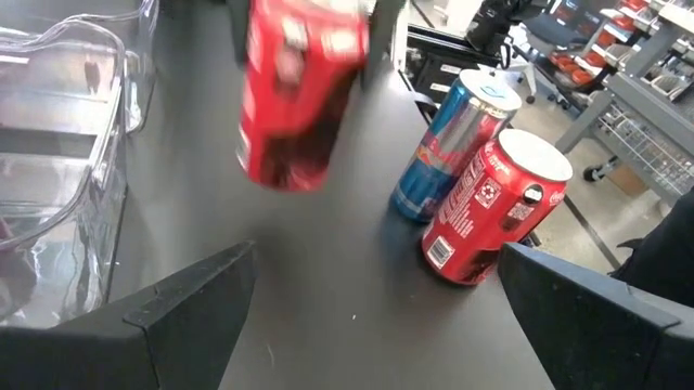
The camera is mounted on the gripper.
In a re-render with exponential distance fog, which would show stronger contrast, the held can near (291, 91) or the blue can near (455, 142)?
The held can.
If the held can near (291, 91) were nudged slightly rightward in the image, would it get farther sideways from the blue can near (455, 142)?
No.
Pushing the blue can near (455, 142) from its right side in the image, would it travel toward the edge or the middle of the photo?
The middle.
